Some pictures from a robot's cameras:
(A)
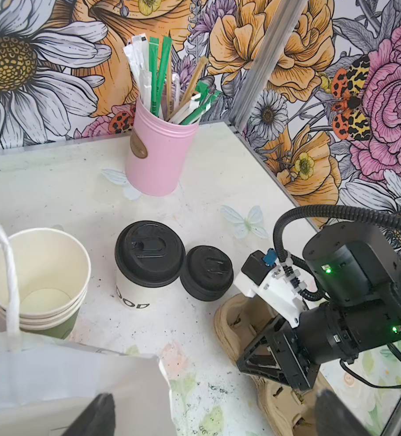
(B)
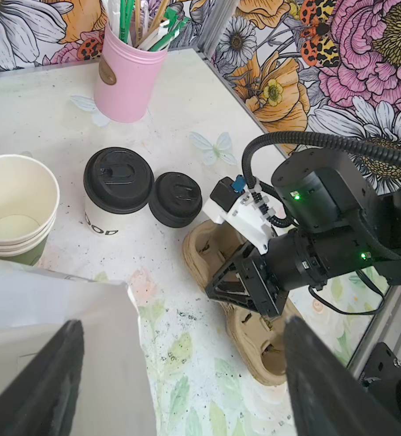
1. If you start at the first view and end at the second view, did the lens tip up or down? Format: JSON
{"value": "down"}
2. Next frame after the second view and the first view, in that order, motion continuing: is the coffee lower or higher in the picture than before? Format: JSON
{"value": "lower"}
